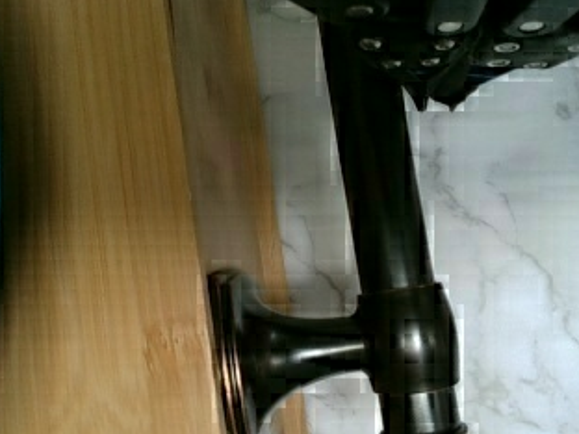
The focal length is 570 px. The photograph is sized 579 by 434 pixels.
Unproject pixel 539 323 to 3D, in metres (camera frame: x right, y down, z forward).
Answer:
(0.109, 0.047, 0.246)

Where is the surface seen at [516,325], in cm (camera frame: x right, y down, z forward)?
(9.9, 4.8, 24.7)

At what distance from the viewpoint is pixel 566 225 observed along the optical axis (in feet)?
0.807

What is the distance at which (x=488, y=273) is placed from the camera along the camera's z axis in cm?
25.1

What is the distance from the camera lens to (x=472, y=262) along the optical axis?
25.2 cm

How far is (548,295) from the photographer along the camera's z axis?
0.807 feet

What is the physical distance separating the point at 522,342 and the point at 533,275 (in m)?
0.029

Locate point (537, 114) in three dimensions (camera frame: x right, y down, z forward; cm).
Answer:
(11.0, -4.6, 25.0)

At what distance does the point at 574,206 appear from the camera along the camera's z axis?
246 mm

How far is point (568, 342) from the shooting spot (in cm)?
24.3

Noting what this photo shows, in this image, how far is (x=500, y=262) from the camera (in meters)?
0.250

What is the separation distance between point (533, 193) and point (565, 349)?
0.069 meters

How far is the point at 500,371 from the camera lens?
0.247 metres

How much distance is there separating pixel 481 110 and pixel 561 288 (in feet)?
0.281

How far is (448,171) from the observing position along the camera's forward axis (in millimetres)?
254

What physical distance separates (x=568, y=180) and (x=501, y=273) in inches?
1.98

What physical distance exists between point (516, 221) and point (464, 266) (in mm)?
30

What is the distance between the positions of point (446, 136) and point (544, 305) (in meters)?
0.086
